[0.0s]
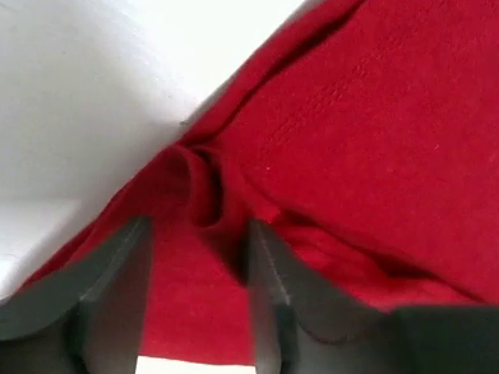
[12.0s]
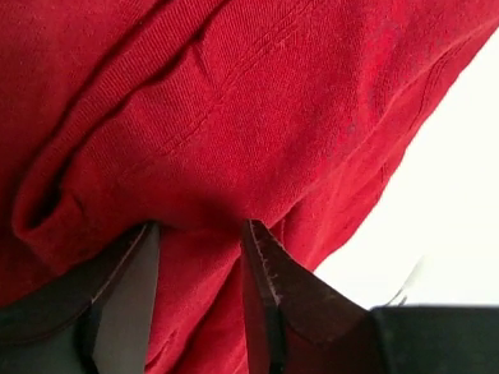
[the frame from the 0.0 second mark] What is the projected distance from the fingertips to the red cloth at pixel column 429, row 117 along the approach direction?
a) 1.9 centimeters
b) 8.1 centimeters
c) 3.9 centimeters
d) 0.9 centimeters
c) 3.9 centimeters

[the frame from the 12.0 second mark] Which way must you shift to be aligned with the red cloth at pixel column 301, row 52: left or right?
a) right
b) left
a) right

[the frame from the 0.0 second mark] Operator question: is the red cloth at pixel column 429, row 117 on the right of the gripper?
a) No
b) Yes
b) Yes

